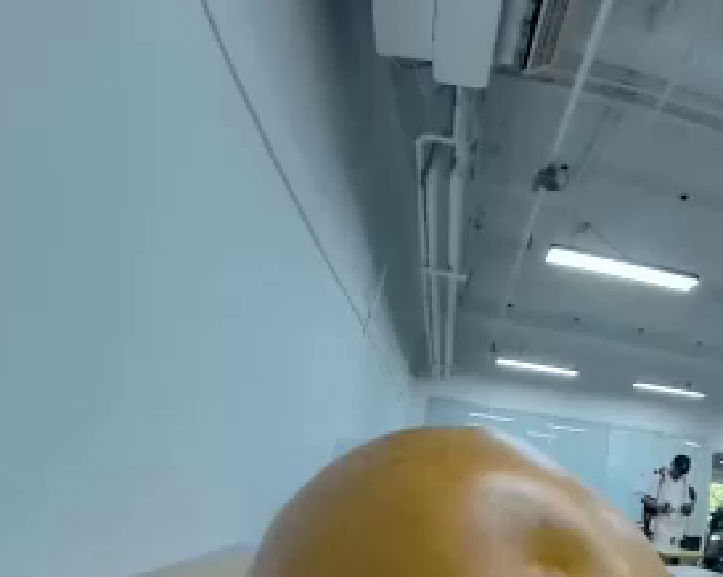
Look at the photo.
Point 546,115 sits eight feet from the camera.
Point 594,475 lies at a distance from point 340,176 of about fifteen feet.
Point 666,35 lies at roughly five feet from the camera.
A string stretched from point 666,35 to point 387,189 would measure six feet.
Point 340,176 has a depth from the camera of seven feet.
Between point 594,475 and point 350,93, the greater distance from the camera belongs to point 594,475.
The estimated depth of point 329,451 from the camera is eight feet.
